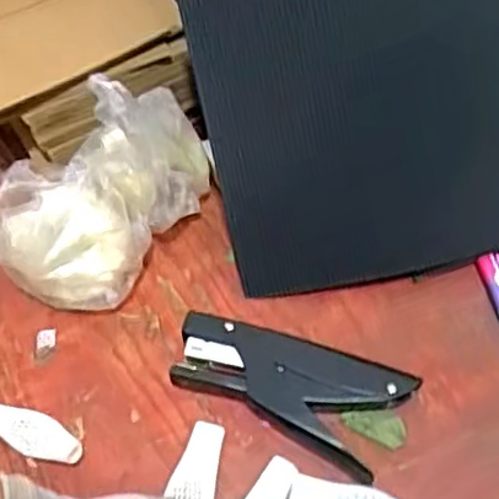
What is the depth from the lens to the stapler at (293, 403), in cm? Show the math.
Edge pixels: (188, 312), (385, 407)
Actual size across the line of sight: about 13.9 cm
Size in pixels = sqrt((385 - 188)^2 + (407 - 312)^2) = 219 px
Focal length: about 760 px
Distance = focal length * actual size / size in pixels = 760 * 13.9 / 219 = 48.2 cm
